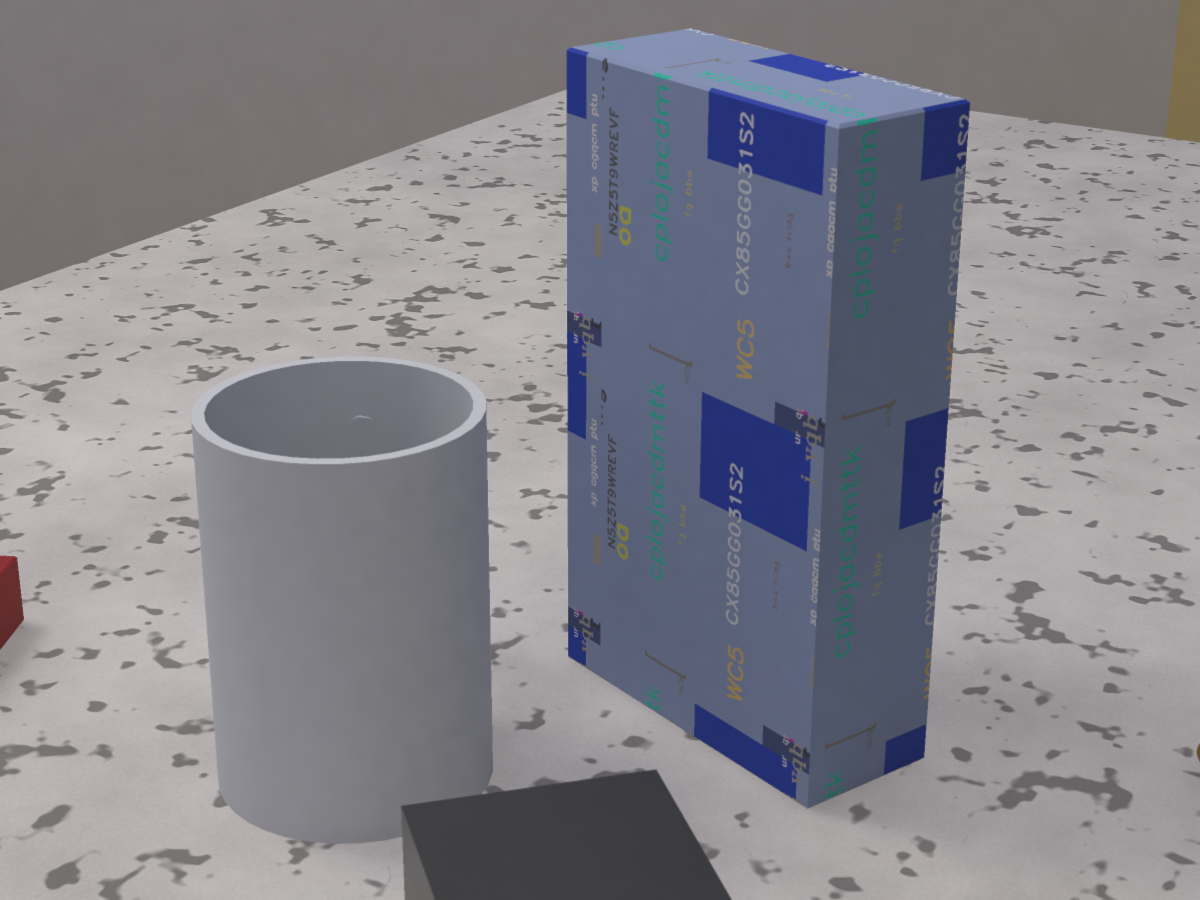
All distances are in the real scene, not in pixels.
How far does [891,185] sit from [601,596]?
0.495ft

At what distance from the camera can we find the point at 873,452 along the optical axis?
48.8 cm

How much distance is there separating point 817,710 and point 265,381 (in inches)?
6.01

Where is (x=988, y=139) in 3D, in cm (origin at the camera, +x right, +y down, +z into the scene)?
(19.9, -15.9, 110.4)

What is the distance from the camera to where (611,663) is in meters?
0.567

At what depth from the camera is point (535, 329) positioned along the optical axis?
0.831m

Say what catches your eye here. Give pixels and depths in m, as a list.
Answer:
- box (760, 396): 0.491 m

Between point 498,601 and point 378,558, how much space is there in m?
0.145

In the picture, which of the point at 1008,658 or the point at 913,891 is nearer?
the point at 913,891

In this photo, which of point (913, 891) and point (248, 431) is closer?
point (913, 891)

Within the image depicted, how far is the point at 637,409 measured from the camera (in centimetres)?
53.1

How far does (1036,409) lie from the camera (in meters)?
0.755

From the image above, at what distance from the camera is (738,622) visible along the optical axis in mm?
518

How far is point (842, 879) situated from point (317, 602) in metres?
0.134

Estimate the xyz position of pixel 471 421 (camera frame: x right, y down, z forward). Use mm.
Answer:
(-29, -6, 486)

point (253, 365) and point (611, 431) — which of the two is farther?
point (253, 365)

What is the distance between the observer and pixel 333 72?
3339 millimetres

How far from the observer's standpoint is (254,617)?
1.583ft
